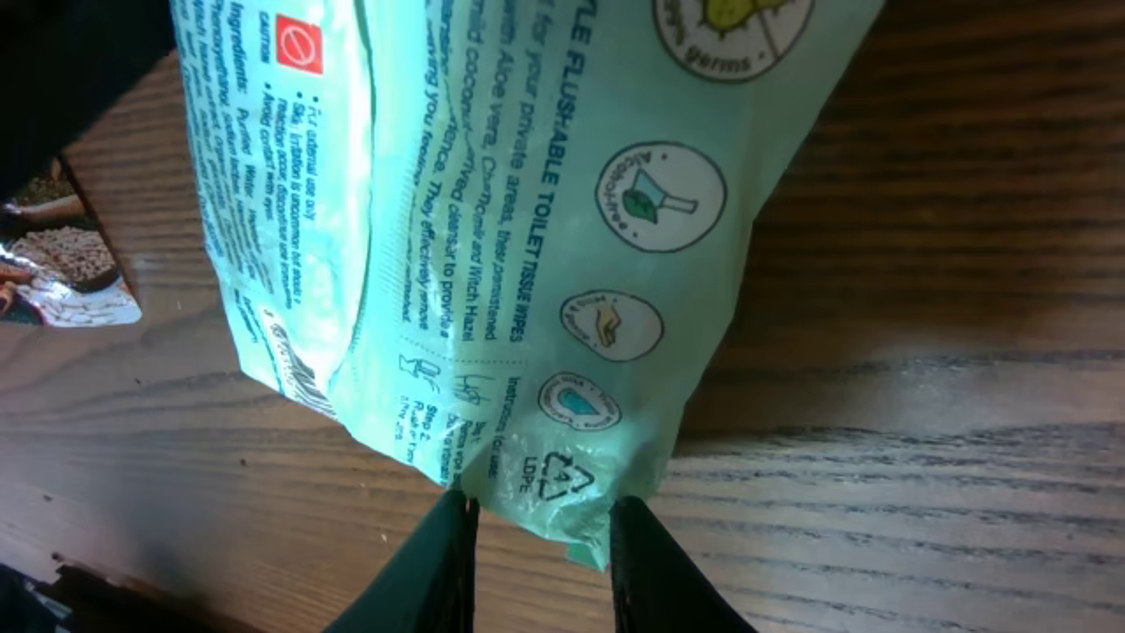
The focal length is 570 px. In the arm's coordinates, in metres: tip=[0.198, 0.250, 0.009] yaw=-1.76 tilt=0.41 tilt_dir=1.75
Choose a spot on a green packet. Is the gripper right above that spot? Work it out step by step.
Green packet: at (489, 167)
Spot straight below the gripper: (556, 523)
Gap right in the picture ≈ -0.006 m
Gap up in the picture ≈ 0.061 m
Picture right, in the arm's axes = (cos(yaw), sin(yaw)) = (cos(-1.76), sin(-1.76)) = (-0.188, -0.982)
Picture up, in the arm's axes = (-sin(yaw), cos(yaw)) = (0.982, -0.188)
Move = gap right · picture right + gap up · picture up = -0.006 · (-0.188, -0.982) + 0.061 · (0.982, -0.188) = (0.061, -0.006) m
Target = tip + move = (0.198, 0.250) + (0.061, -0.006) = (0.259, 0.244) m
Length of the move = √(0.061² + (-0.006)²) = 0.061 m
Lined up (within 0.02 m)? 0.061 ≥ 0.02, so no
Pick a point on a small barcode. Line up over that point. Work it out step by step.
Small barcode: at (299, 375)
Spot straight below the gripper: (556, 523)
Gap right in the picture ≈ -0.045 m
Gap up in the picture ≈ 0.019 m
Picture right, in the arm's axes = (cos(yaw), sin(yaw)) = (cos(-1.76), sin(-1.76)) = (-0.188, -0.982)
Picture up, in the arm's axes = (-sin(yaw), cos(yaw)) = (0.982, -0.188)
Move = gap right · picture right + gap up · picture up = -0.045 · (-0.188, -0.982) + 0.019 · (0.982, -0.188) = (0.027, 0.041) m
Target = tip + move = (0.198, 0.250) + (0.027, 0.041) = (0.225, 0.291) m
Length of the move = √(0.027² + 0.041²) = 0.049 m
Lined up to begin with (within 0.02 m)? 0.049 ≥ 0.02, so no
